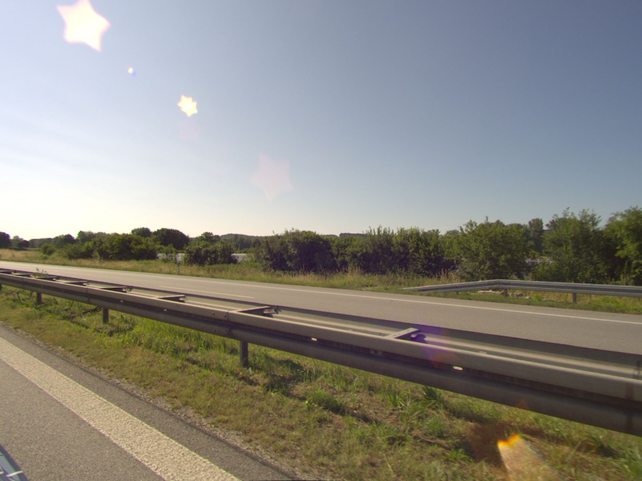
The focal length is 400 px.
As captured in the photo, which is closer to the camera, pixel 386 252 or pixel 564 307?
pixel 564 307

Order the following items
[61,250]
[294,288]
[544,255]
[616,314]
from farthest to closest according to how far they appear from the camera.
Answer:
1. [61,250]
2. [544,255]
3. [294,288]
4. [616,314]

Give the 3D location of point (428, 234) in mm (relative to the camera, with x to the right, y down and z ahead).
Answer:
(7270, -390, 27683)

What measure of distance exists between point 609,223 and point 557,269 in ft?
12.1

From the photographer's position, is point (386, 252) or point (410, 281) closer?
point (410, 281)

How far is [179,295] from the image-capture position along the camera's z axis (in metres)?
13.1

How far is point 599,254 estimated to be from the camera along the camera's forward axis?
69.0 ft

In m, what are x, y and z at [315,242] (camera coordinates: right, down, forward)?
(-0.48, 0.16, 33.09)

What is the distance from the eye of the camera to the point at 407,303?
12872 millimetres

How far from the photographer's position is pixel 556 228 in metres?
22.4

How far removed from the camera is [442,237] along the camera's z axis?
28.0 m

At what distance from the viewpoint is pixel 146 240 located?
53154 millimetres

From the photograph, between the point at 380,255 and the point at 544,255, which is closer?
the point at 544,255

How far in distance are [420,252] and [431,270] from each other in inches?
69.0

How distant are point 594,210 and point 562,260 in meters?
2.91

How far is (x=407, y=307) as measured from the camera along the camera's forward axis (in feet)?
37.8

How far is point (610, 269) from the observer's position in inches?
807

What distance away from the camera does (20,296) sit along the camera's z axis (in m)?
11.5

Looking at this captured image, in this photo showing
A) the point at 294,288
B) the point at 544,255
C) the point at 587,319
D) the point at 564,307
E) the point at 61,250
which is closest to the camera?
the point at 587,319

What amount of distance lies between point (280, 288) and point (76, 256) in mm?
58363

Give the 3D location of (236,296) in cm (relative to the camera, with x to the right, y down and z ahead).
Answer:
(-289, 187, 1358)

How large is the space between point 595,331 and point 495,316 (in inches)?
85.3

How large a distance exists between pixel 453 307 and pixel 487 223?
1465 cm
